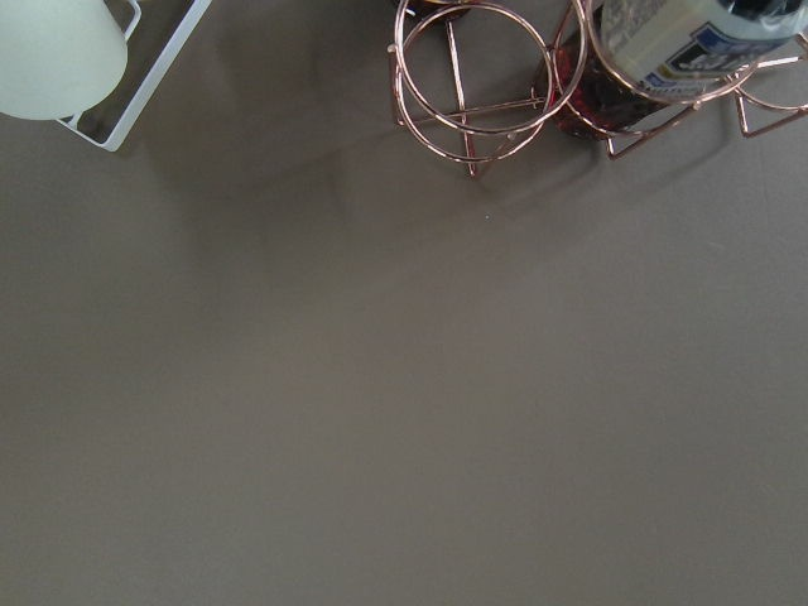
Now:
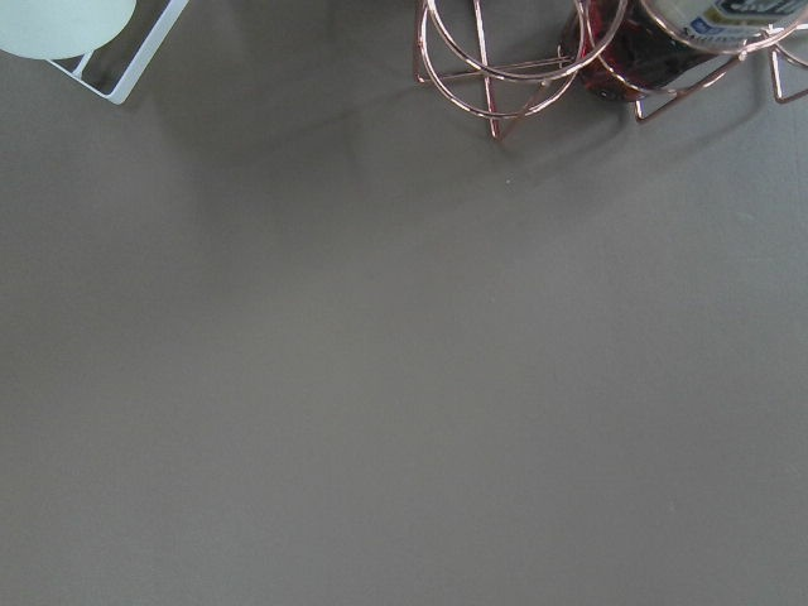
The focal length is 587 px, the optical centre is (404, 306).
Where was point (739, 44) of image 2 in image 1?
[693, 95]
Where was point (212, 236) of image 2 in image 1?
[204, 276]
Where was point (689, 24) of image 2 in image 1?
[645, 78]
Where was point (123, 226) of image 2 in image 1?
[118, 268]
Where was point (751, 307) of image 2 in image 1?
[726, 333]
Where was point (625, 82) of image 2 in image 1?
[593, 126]
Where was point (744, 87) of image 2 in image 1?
[711, 123]
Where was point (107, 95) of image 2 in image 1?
[102, 144]
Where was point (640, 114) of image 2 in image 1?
[612, 150]
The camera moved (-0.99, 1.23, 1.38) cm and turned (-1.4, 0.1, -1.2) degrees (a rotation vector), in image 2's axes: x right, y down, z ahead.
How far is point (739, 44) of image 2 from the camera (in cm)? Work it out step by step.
In image 1: (693, 95)
Lens distortion: small
Corrected for the turn = (693, 95) rotated by (1.4, -0.1, 1.2) degrees = (699, 85)
Parallax in y = 85 − 44 = 41 px
Pixels from centre = 85 − 306 = -221 px
Depth = (focal length × move down − pixels from centre × move ahead) / parallax = (587 × 1.23 − (-221) × 1.38) / 41 = (722.01 − (-304.98)) / 41 = 1026.99 / 41 = 25.0 cm
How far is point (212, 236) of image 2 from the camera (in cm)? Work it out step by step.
In image 1: (204, 276)
Lens distortion: small
Corrected for the turn = (204, 276) rotated by (1.4, -0.1, 1.2) degrees = (203, 257)
Parallax in y = 257 − 236 = 21 px
Pixels from centre = 257 − 306 = -49 px
Depth = (focal length × move down − pixels from centre × move ahead) / parallax = (587 × 1.23 − (-49) × 1.38) / 21 = (722.01 − (-67.62)) / 21 = 789.63 / 21 = 37.6 cm
